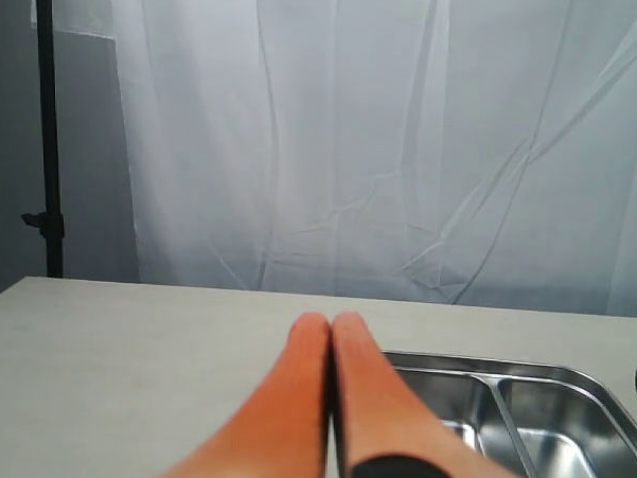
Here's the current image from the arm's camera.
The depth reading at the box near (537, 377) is 45.6 centimeters.
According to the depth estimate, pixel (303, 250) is 78.3 centimeters from the camera.
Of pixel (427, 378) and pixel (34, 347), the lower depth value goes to pixel (427, 378).
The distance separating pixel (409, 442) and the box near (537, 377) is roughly 43.4 centimeters.
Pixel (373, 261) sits 77.8 centimeters from the camera.
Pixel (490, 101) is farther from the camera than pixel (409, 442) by 60.8 centimeters.
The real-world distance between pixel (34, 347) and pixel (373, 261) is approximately 44.5 centimeters.
